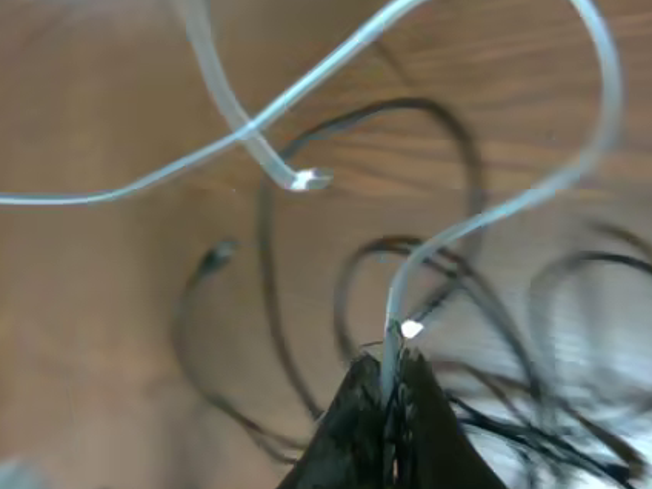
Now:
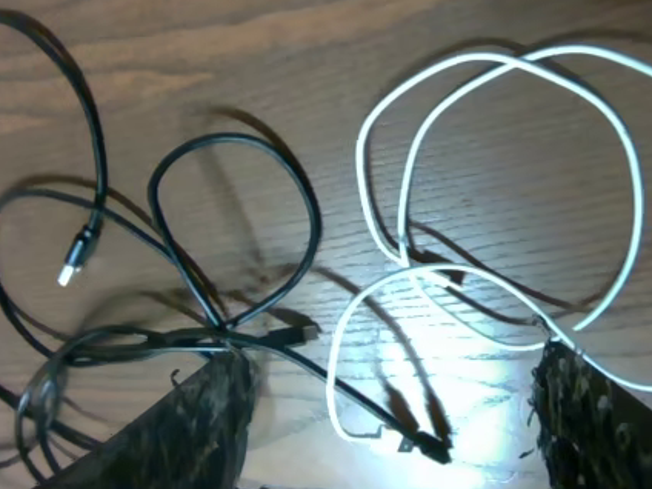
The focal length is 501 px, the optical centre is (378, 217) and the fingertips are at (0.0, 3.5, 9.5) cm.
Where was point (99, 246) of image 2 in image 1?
[444, 313]
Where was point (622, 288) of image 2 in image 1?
out of view
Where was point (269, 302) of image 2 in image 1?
[602, 423]
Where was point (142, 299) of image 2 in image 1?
[466, 373]
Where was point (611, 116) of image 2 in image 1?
out of view
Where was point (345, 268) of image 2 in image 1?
out of view
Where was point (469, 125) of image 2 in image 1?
out of view
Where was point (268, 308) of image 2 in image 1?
[598, 429]
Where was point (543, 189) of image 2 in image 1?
out of view
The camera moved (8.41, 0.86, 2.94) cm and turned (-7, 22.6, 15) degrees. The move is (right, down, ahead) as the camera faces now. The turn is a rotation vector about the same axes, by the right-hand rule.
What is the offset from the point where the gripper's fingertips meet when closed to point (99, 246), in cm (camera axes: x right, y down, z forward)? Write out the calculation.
In image 1: (444, 313)
Lens distortion: small
Without the rotation = (444, 313) rotated by (7, -22.6, -15) degrees = (261, 258)
Parallax in x = 261 - 99 = 162 px
Pixels from centre = 261 - 378 = -117 px
Depth = (focal length × move right - pixels from centre × move ahead) / parallax = (501 × 8.41 - (-117) × 2.94) / 162 = (4213.41 - (-343.98)) / 162 = 4557.39 / 162 = 28.1 cm
Right of the camera ≈ -15.8 cm
Down from the camera ≈ 1.7 cm
Offset = (right, down, depth) - fingertips = (-15.8, 1.7, 28.1) - (0.0, 3.5, 9.5) = (-15.8, -1.8, 18.6) cm
Is that point where the fingertips would close? no
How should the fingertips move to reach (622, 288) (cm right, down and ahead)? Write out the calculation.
In image 1: out of view, so can't triangulate
Depth by eye ≈ 22.0 cm
Right of the camera = (x - centre x) × depth / focal length = (622 - 378) × 22.0 / 501 = 10.7 cm
Down from the camera = (y - centre y) × depth / focal length = (288 - 217) × 22.0 / 501 = 3.1 cm
Offset = (right, down, depth) - fingertips = (10.7, 3.1, 22.0) - (0.0, 3.5, 9.5) = (10.7, -0.4, 12.5) cm
Is that point where the fingertips would close? no
